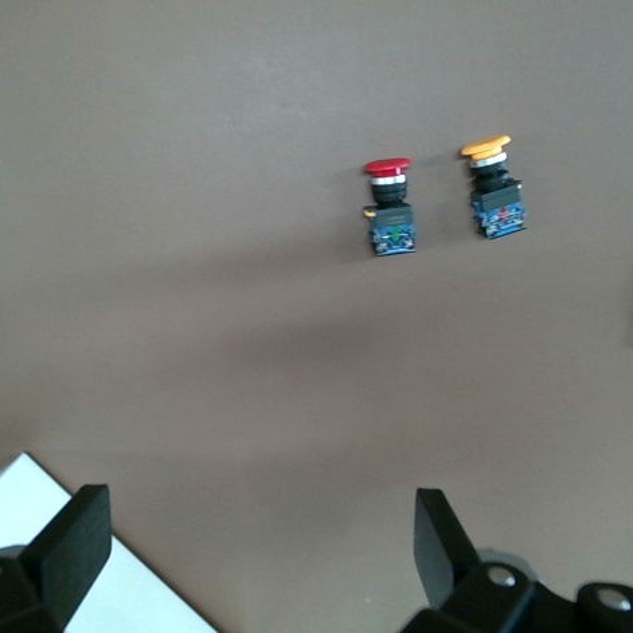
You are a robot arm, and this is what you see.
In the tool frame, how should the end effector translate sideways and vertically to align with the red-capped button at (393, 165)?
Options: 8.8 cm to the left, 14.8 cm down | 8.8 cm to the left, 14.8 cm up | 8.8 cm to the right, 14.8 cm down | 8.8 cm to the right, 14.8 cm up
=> 8.8 cm to the right, 14.8 cm up
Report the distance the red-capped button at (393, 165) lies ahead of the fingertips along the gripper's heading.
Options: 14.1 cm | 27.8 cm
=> 27.8 cm
